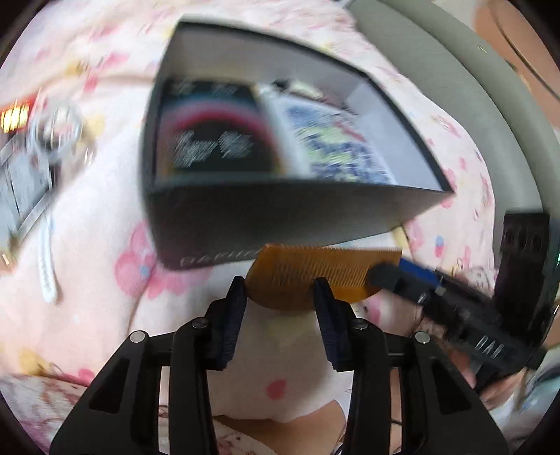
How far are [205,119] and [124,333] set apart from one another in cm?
16.8

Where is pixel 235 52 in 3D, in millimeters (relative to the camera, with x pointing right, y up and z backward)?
(-48, 198, -176)

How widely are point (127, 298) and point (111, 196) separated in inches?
3.11

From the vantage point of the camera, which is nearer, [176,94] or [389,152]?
[176,94]

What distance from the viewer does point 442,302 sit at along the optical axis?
112 mm

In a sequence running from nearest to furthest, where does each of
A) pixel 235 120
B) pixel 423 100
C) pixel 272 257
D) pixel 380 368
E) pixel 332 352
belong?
pixel 380 368, pixel 332 352, pixel 272 257, pixel 235 120, pixel 423 100

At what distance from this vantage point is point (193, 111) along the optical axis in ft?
0.46

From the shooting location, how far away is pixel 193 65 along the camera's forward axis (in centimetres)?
17.6

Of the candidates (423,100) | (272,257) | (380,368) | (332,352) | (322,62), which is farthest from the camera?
(423,100)

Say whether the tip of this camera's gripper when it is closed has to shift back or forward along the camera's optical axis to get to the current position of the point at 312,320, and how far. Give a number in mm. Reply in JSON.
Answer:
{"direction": "forward", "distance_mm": 35}

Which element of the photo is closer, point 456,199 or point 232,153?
point 232,153

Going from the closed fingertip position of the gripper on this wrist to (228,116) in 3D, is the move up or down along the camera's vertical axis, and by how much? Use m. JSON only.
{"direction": "up", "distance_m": 0.127}

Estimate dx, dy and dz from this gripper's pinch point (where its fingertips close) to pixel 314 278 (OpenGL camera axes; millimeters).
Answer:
(22, 6, 5)

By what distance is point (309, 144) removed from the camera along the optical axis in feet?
0.60

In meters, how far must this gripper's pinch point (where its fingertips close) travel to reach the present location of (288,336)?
0.06

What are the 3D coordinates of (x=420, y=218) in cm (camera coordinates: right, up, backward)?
(20.2, 1.6, -25.8)

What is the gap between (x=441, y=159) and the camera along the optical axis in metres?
0.29

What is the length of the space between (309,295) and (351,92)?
0.992ft

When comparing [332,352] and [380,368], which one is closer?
[380,368]

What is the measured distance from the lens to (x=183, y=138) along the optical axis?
0.13 metres

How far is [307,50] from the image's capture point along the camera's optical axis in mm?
192

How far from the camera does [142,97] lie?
0.17 metres

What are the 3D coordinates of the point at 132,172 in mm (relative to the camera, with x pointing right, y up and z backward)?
(-121, 47, -145)

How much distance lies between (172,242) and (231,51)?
8.48 inches

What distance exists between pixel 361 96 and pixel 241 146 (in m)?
0.25

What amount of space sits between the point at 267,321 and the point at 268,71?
27.0cm

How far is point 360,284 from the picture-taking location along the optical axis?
139 mm
